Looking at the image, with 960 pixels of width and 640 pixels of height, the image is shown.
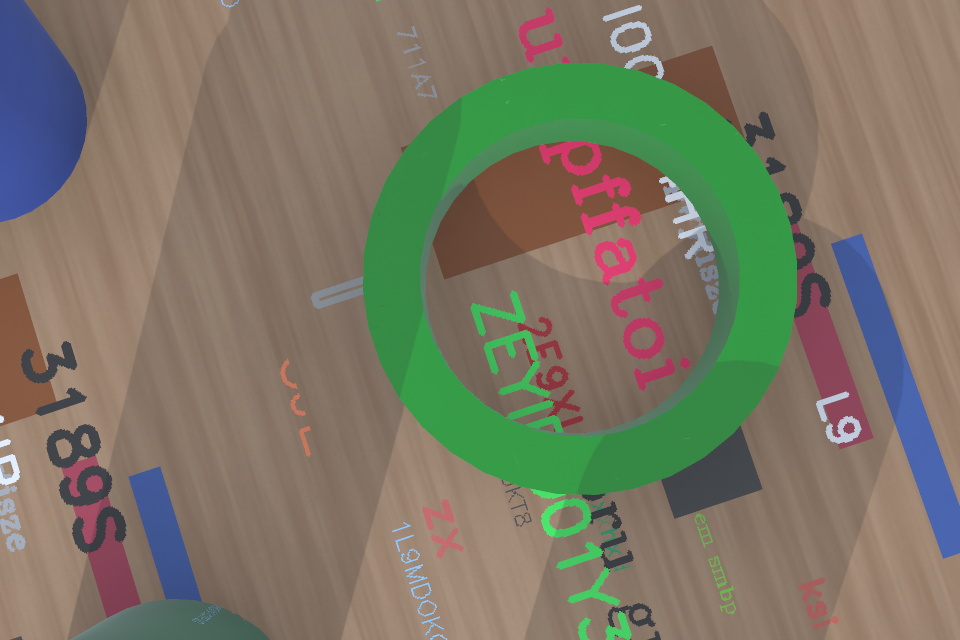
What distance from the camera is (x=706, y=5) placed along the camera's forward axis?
0.292m

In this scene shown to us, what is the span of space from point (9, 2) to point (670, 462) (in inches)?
6.89

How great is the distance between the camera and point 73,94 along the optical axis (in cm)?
27.7

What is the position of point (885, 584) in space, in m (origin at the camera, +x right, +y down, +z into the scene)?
(0.103, 0.067, 0.282)

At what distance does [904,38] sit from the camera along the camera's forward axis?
0.291m

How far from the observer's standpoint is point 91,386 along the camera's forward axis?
28.6cm

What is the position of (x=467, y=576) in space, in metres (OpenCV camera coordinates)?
(-0.003, 0.065, 0.282)

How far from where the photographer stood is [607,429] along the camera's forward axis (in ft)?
0.929

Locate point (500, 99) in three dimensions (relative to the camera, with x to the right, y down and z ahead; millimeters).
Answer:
(5, -53, 266)

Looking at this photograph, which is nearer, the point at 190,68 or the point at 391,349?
the point at 391,349

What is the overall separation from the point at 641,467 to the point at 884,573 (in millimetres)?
75

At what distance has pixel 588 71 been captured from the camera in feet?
0.875

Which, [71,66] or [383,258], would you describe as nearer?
[383,258]

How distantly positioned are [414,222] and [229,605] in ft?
0.357

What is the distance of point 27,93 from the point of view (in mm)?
238

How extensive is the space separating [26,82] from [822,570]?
22.1 cm

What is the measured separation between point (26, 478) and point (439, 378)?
112 millimetres

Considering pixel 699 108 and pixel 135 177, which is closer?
pixel 699 108

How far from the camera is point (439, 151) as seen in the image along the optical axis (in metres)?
0.265

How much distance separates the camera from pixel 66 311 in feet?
0.943

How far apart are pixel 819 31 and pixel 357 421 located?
15.8 cm
